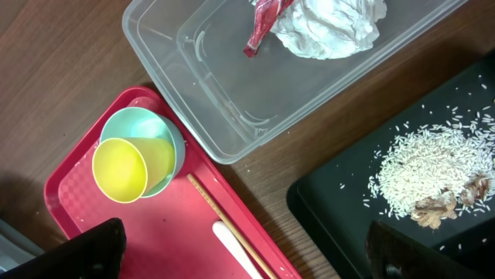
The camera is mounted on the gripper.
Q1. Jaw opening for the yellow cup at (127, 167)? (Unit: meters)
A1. My estimate is 0.091 m.

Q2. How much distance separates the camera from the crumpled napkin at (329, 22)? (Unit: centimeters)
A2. Close to 26.3 cm.

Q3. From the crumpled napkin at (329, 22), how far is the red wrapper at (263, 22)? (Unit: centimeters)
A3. Looks like 7.2 cm.

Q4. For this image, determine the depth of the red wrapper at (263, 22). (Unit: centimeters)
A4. The red wrapper at (263, 22) sits about 28.6 cm away.

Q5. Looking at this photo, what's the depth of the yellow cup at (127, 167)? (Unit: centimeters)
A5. I'd estimate 31.0 cm.

